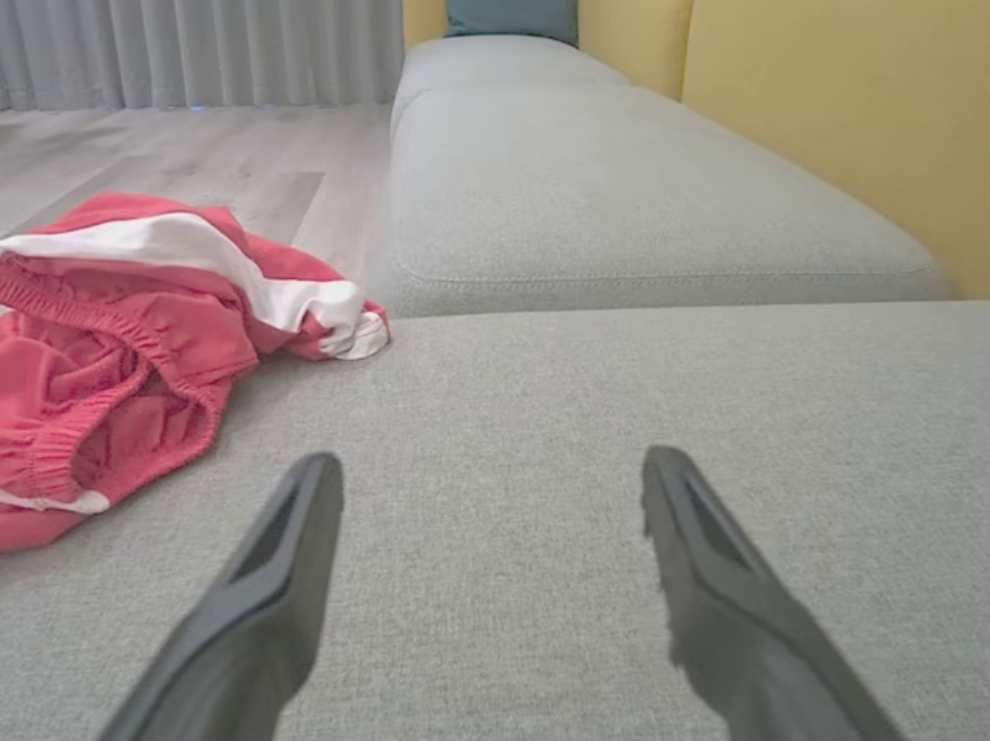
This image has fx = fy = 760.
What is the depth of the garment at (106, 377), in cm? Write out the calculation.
Physical size ≈ 12.3 cm
Opposite edges: (23, 234), (163, 473)
Size in pixels = √((163 - 23)² + (473 - 234)²) = 277 px
Depth = focal length × physical size / size in pixels = 760 × 12.3 / 277 = 33.7 cm
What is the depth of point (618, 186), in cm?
79.6
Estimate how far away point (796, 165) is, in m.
0.985
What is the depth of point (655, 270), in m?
0.672
